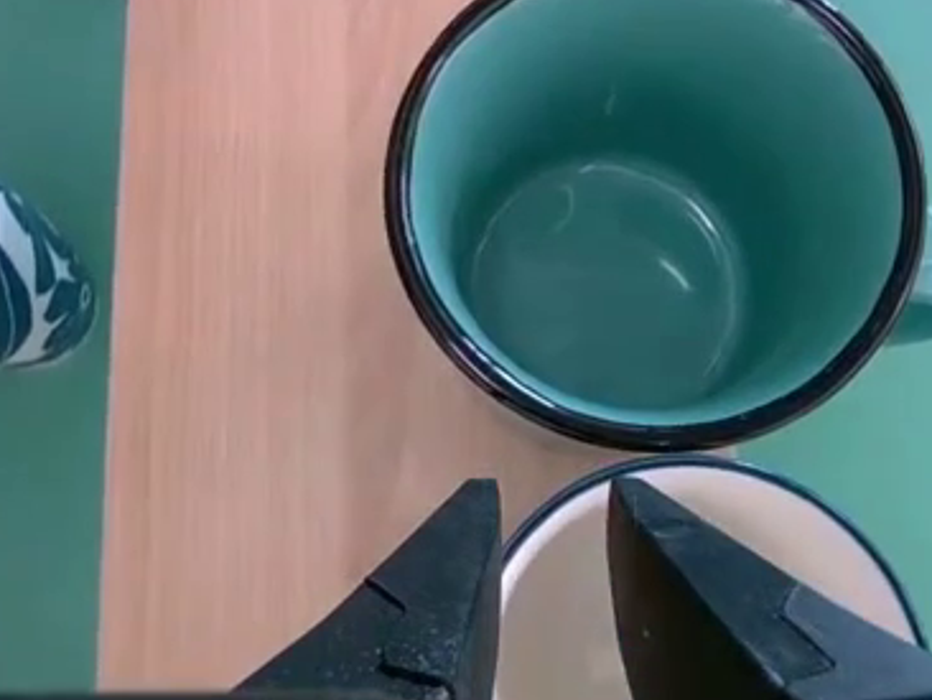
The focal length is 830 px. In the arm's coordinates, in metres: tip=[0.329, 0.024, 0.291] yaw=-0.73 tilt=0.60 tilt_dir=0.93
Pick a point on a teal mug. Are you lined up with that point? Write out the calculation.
Teal mug: pixel (653, 184)
Where the gripper would land if lowered vertically: (563, 541)
Offset right in the picture ≈ 0.033 m
Offset up in the picture ≈ 0.114 m
Picture right, in the arm's axes = (cos(yaw), sin(yaw)) = (cos(-0.73), sin(-0.73)) = (0.745, -0.667)
Picture up, in the arm's axes = (-sin(yaw), cos(yaw)) = (0.667, 0.745)
Move = offset right · picture right + offset up · picture up = 0.033 · (0.745, -0.667) + 0.114 · (0.667, 0.745) = (0.101, 0.063) m
Goal = tip + move = (0.329, 0.024) + (0.101, 0.063) = (0.430, 0.087) m
Length of the move = √(0.101² + 0.063²) = 0.119 m
Lined up (within 0.02 m)? 0.119 ≥ 0.02, so no
